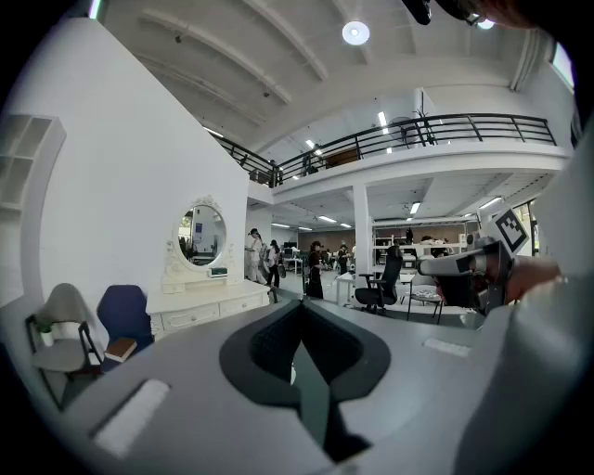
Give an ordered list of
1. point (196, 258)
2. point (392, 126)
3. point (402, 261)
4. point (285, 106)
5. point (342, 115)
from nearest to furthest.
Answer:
point (196, 258) < point (402, 261) < point (392, 126) < point (342, 115) < point (285, 106)

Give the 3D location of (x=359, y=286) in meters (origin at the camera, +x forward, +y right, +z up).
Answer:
(2.229, 1.064, -0.878)

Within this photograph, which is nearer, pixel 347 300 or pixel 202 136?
pixel 202 136

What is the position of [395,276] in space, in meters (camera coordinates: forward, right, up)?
(1.544, 1.252, -0.532)

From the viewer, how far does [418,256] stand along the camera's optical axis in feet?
6.558

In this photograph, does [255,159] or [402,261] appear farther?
[255,159]

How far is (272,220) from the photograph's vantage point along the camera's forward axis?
16.262 feet

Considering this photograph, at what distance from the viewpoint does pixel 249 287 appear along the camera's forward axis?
1229mm

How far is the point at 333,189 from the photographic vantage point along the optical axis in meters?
2.722

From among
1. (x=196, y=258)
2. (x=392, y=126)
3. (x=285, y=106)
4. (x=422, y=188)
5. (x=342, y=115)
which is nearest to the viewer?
(x=196, y=258)

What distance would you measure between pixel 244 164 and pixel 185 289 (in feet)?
11.295

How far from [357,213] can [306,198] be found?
1.361 meters

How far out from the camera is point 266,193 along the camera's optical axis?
357.9 cm

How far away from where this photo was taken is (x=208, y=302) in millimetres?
802

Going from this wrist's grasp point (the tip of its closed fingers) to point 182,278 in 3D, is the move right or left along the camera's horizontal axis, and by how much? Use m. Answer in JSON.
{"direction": "left", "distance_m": 0.986}

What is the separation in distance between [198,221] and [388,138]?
11.905ft

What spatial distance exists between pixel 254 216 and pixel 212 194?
3296 millimetres

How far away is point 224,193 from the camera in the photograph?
4.288ft

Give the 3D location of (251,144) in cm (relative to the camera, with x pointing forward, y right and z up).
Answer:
(471.9, -182.3, 355.2)

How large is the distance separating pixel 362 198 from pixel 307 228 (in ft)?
8.646

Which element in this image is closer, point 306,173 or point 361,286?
point 361,286

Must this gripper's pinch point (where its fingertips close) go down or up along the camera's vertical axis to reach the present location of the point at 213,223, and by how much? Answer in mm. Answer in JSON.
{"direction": "up", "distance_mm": 174}

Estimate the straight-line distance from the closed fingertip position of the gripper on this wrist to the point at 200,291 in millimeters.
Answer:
1221

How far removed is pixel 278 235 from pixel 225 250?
3589 millimetres

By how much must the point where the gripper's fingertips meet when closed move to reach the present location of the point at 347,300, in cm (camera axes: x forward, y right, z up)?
(316.7, 125.4, -159.8)

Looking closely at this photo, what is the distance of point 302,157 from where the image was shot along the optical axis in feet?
11.455

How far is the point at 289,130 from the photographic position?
143.07 inches
